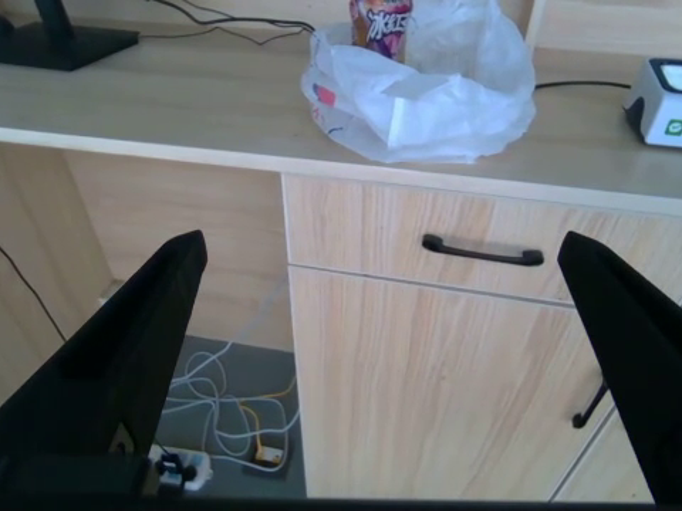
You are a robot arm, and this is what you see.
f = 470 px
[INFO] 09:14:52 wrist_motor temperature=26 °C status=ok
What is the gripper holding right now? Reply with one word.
Nothing
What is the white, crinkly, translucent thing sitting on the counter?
A plastic bag
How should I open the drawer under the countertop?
Pull its handle straight outward
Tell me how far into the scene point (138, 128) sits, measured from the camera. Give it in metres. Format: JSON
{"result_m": 0.492}
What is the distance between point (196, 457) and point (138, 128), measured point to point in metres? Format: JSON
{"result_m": 0.837}
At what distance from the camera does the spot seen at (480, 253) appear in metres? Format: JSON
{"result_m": 0.449}
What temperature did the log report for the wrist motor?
26 °C
